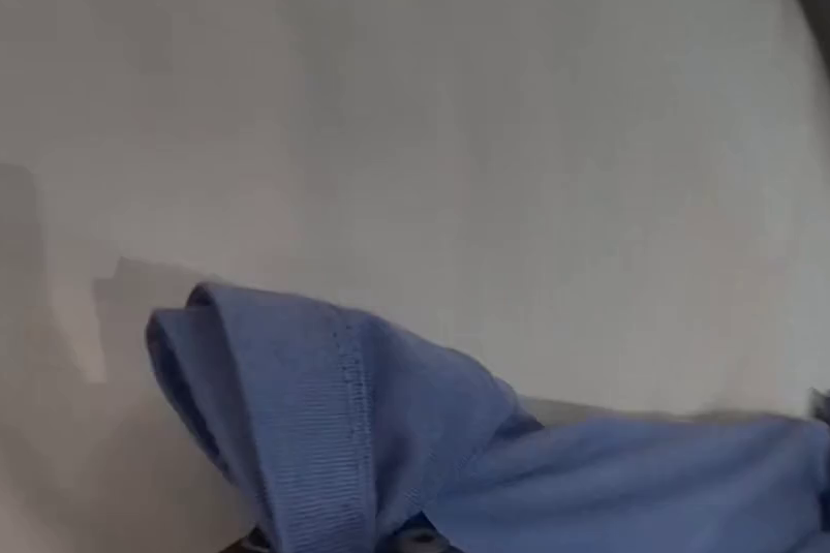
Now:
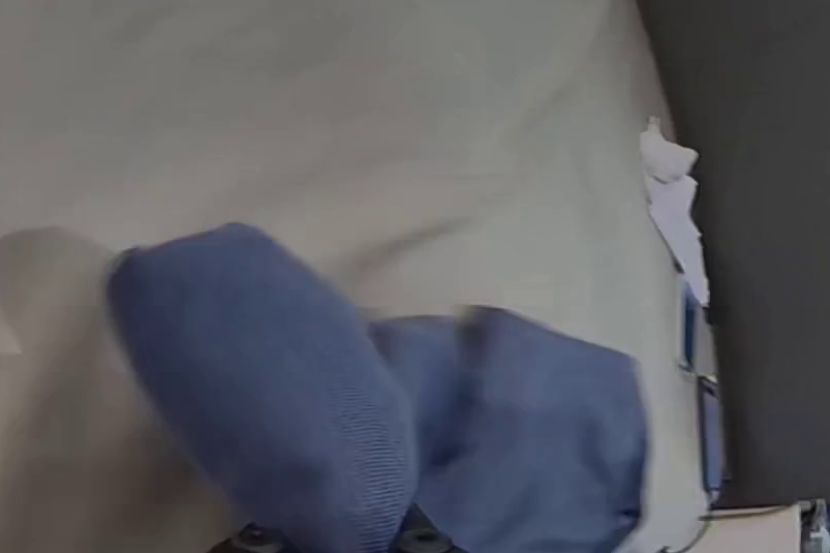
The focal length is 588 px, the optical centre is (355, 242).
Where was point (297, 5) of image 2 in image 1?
[669, 150]
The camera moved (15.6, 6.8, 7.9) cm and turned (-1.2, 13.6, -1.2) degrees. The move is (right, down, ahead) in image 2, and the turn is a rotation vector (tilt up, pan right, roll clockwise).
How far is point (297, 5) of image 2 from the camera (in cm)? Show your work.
Match in image 1: (669, 150)
Lens distortion: too large to triangulate
Depth by eye ≈ 31.7 cm
